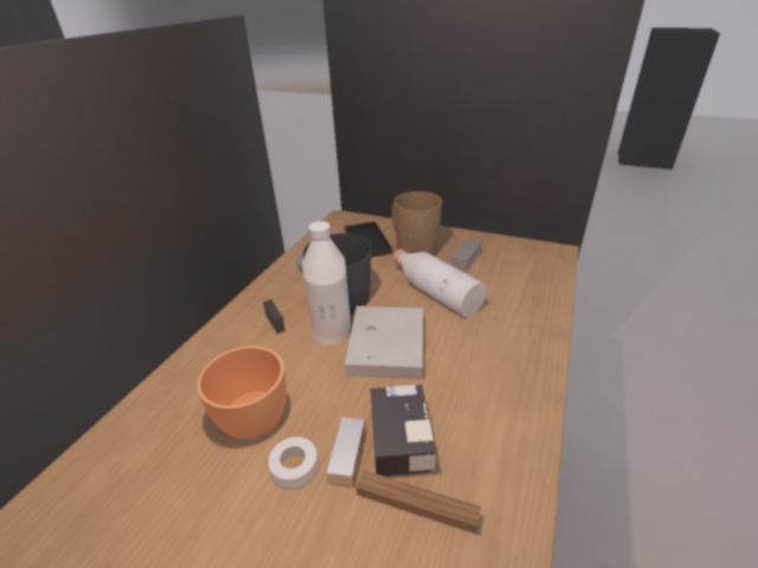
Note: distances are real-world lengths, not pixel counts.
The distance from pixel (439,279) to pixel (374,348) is 7 inches.
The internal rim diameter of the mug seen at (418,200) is 4 inches.
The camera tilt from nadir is 55 degrees.
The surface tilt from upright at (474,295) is 1 degree.
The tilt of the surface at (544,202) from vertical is 0 degrees.
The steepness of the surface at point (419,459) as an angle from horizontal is 89 degrees.
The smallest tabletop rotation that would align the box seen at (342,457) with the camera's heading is 10 degrees.
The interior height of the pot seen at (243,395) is 3 inches.
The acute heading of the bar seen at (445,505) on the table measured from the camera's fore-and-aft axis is 69 degrees.
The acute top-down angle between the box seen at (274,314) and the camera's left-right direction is 60 degrees.
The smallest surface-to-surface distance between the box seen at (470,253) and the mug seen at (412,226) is 2 inches.
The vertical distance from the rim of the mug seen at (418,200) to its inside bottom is 5 inches.
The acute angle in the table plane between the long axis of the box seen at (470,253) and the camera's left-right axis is 59 degrees.
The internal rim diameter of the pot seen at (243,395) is 4 inches.
